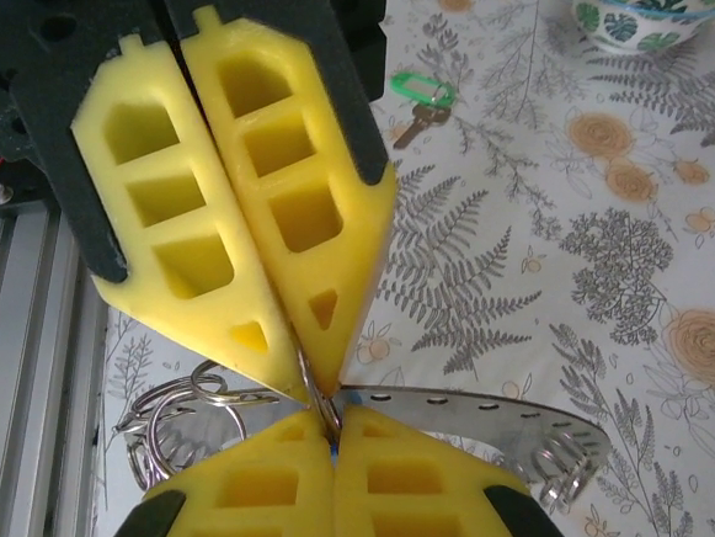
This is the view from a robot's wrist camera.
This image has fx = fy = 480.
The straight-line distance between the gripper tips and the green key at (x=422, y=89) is 0.306 m.
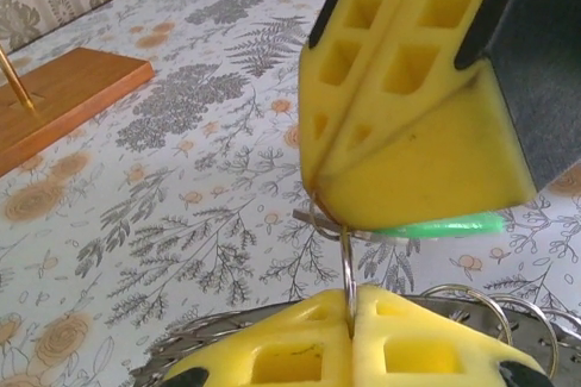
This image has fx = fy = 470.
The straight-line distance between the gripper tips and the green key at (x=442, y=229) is 0.025 m.
